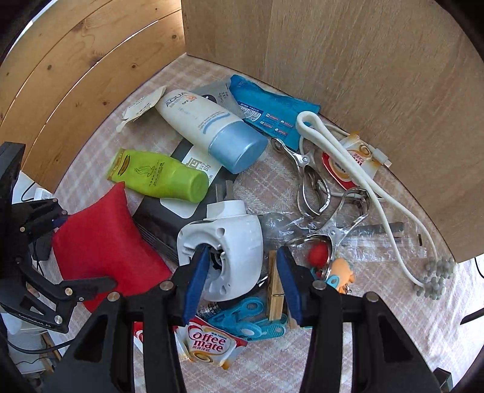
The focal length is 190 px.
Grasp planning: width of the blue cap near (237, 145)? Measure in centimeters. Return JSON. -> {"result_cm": 3.7}
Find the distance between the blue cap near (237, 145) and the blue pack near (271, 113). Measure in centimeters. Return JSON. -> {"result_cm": 7.8}
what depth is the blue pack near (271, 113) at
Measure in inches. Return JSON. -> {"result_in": 7.1}
